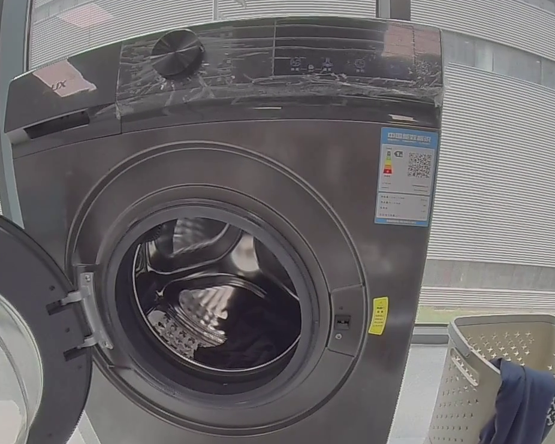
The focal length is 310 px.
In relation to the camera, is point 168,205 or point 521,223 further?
point 521,223

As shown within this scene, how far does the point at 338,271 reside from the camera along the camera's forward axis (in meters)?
0.381

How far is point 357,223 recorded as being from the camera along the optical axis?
0.360 meters

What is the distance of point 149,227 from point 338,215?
23.9 cm

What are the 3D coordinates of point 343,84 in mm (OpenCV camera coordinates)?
(66, -147, 326)

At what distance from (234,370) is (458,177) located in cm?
104.9

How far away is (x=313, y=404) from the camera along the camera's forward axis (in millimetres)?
415

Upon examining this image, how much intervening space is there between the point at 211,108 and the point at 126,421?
54.2cm

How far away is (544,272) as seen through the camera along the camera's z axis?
3.588ft

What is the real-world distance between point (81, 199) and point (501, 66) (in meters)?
1.374

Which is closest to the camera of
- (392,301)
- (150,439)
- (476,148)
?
(392,301)

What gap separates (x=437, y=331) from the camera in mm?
1122

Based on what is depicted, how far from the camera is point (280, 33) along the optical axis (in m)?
0.335

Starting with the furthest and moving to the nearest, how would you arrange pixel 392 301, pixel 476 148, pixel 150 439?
pixel 476 148, pixel 150 439, pixel 392 301

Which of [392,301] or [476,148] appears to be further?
[476,148]

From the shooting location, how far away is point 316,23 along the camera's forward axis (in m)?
0.331

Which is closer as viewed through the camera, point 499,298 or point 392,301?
point 392,301

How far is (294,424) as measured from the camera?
0.422 metres

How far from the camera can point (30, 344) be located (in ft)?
1.121

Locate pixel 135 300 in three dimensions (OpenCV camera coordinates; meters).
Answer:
(-0.245, 0.124, 0.499)

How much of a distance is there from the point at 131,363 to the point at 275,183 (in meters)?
0.361

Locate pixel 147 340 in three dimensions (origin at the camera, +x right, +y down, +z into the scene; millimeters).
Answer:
(-228, 193, 489)

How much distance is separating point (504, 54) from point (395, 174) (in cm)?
113.7
